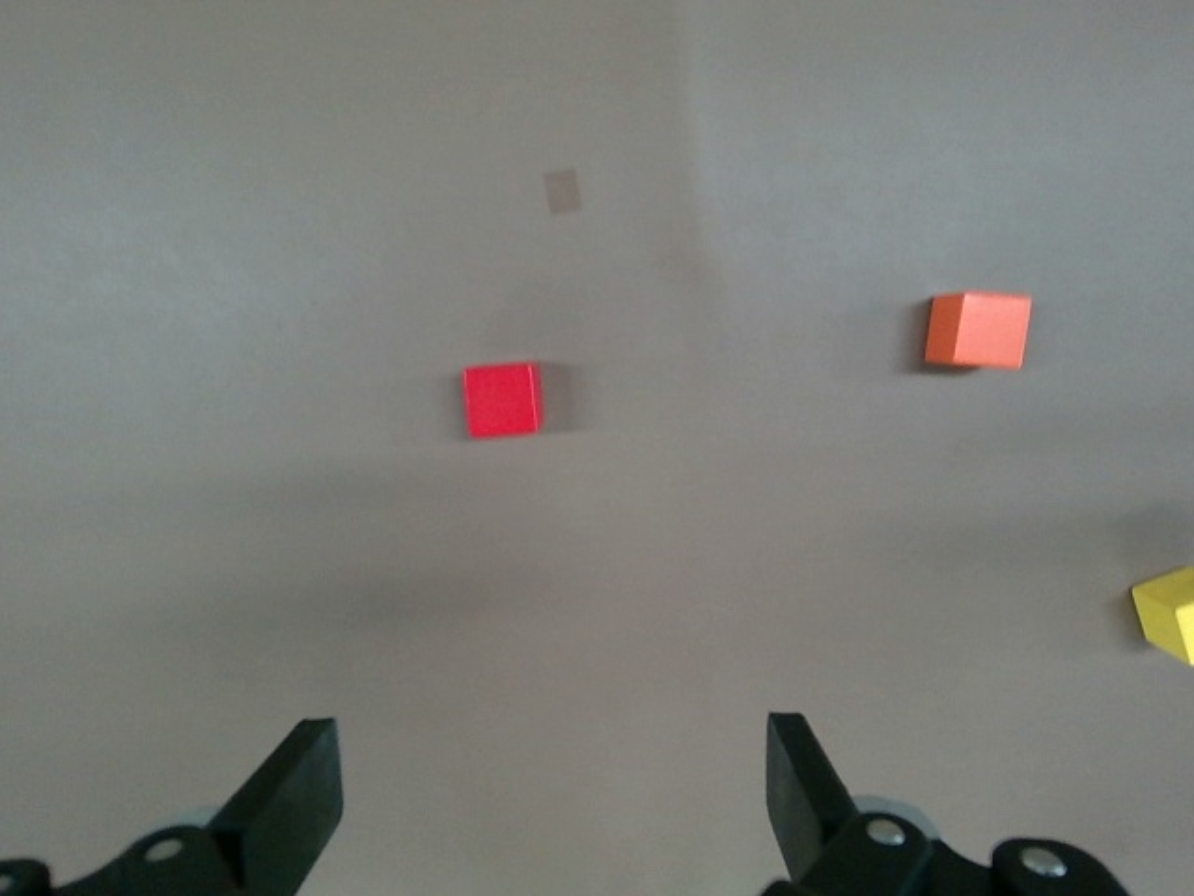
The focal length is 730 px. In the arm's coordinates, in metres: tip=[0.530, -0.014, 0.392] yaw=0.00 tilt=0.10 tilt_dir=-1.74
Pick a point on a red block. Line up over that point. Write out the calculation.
Red block: pixel (504, 392)
Where the gripper would land: (598, 439)
Error right in the picture ≈ -0.063 m
Error up in the picture ≈ 0.042 m
Picture right, in the arm's axes = (cos(yaw), sin(yaw)) = (cos(0.00), sin(0.00)) = (1.000, 0.000)
Picture up, in the arm's axes = (-sin(yaw), cos(yaw)) = (0.000, 1.000)
Move = error right × picture right + error up × picture up = -0.063 × (1.000, 0.000) + 0.042 × (0.000, 1.000) = (-0.063, 0.042) m
Goal = tip + move = (0.530, -0.014) + (-0.063, 0.042) = (0.467, 0.028) m
Length of the move = √((-0.063)² + 0.042²) = 0.076 m
Already lined up (within 0.02 m)? 0.076 ≥ 0.02, so no
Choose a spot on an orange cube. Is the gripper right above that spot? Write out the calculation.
Orange cube: pixel (976, 327)
Where the gripper would land: (598, 439)
Error right in the picture ≈ 0.262 m
Error up in the picture ≈ 0.080 m
Picture right, in the arm's axes = (cos(yaw), sin(yaw)) = (cos(0.00), sin(0.00)) = (1.000, 0.000)
Picture up, in the arm's axes = (-sin(yaw), cos(yaw)) = (0.000, 1.000)
Move = error right × picture right + error up × picture up = 0.262 × (1.000, 0.000) + 0.080 × (0.000, 1.000) = (0.262, 0.080) m
Goal = tip + move = (0.530, -0.014) + (0.262, 0.080) = (0.792, 0.066) m
Length of the move = √(0.262² + 0.080²) = 0.274 m
Lined up (within 0.02 m)? 0.274 ≥ 0.02, so no
